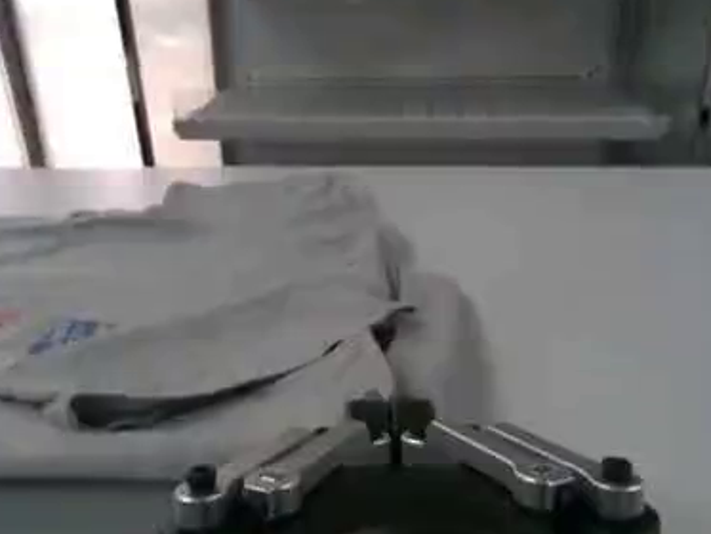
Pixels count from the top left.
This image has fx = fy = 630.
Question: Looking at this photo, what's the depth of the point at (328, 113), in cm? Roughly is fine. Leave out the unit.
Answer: 121

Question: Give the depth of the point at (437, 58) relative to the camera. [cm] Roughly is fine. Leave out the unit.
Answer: 146

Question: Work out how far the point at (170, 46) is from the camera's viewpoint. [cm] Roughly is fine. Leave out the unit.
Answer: 174

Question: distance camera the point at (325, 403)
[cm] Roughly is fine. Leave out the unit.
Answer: 25

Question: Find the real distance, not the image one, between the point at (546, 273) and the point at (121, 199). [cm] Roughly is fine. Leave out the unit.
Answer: 39

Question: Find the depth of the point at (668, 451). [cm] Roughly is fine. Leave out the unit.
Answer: 25

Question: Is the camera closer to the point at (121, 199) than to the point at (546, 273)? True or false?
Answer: False.

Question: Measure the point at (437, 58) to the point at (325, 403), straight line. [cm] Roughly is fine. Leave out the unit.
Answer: 134

